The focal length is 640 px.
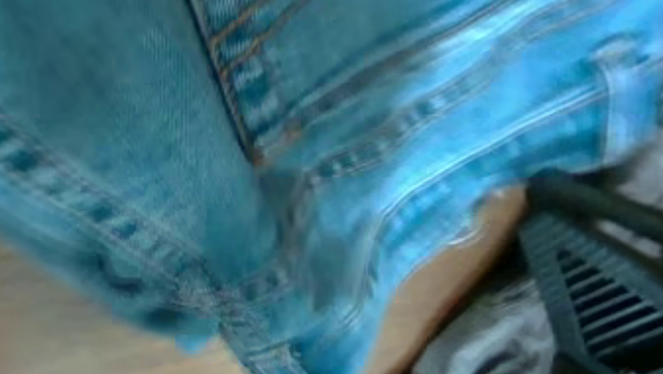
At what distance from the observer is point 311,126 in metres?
0.223

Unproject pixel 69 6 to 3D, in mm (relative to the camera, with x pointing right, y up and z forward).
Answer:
(-63, 43, 144)

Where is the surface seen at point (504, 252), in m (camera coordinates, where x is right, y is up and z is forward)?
(0.133, -0.051, 0.529)

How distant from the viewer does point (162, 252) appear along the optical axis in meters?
0.201

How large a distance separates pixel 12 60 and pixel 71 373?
15.3cm

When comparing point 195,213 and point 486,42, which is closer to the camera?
point 195,213

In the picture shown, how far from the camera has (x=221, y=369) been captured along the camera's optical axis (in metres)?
0.333

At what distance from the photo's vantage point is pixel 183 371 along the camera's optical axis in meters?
0.308

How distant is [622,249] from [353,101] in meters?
0.101

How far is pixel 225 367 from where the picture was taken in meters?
0.337

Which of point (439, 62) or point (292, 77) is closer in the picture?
point (292, 77)

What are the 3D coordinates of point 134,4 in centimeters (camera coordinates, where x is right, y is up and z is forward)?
(-5.0, 4.7, 15.6)

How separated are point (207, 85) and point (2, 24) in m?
0.064

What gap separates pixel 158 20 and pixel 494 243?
0.385 meters

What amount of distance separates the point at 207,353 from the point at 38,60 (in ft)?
0.660

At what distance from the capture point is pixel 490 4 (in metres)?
0.240

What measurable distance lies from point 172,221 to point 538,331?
43.1 centimetres

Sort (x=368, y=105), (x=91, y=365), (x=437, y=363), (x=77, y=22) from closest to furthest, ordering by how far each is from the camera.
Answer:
(x=77, y=22), (x=368, y=105), (x=91, y=365), (x=437, y=363)

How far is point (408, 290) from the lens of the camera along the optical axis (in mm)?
442

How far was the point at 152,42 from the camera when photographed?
0.165m

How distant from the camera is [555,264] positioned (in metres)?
0.240

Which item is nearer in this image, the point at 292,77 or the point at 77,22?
the point at 77,22

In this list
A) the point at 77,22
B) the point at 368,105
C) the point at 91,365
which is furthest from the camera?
the point at 91,365
